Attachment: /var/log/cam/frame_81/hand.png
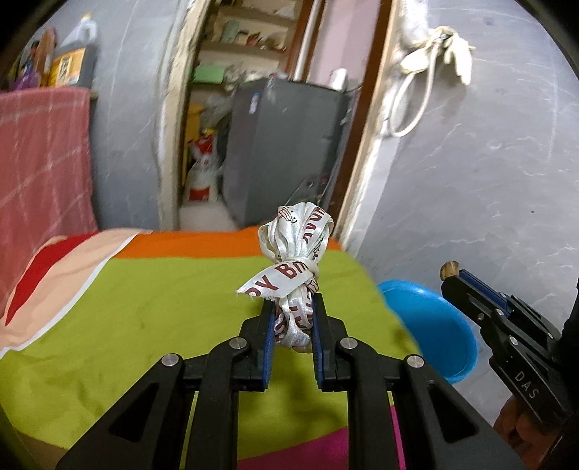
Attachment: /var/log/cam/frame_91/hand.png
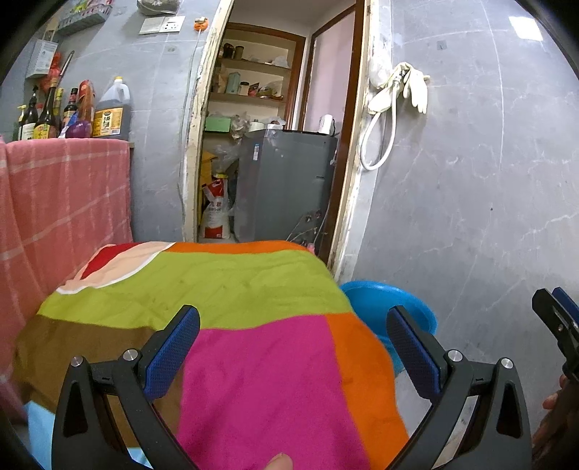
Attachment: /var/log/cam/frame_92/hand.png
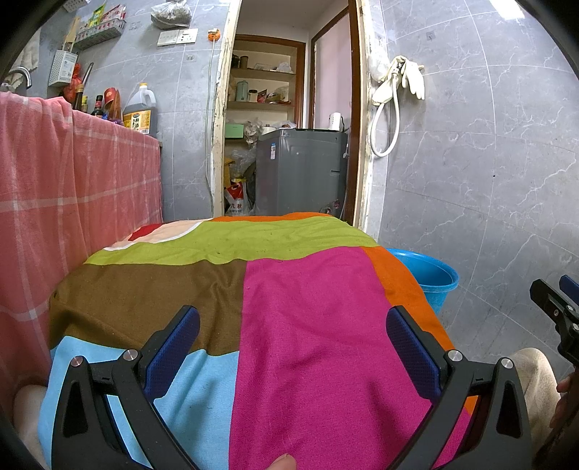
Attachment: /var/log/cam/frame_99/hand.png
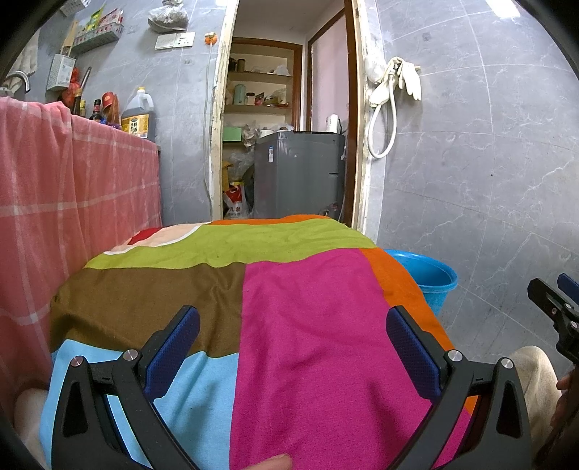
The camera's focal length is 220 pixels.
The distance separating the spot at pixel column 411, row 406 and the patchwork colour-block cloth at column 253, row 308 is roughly 168 mm.
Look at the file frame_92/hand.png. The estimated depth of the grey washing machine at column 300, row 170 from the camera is 1310 mm.
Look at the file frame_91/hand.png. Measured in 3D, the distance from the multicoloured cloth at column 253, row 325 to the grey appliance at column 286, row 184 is 1110 mm.
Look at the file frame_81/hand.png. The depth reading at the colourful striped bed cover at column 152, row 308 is 175 mm.
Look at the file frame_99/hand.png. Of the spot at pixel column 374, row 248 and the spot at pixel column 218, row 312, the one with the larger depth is the spot at pixel column 374, row 248.
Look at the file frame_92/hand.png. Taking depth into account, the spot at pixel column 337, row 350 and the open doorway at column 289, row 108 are 2361 mm apart.
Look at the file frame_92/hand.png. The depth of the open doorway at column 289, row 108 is 1993 mm.
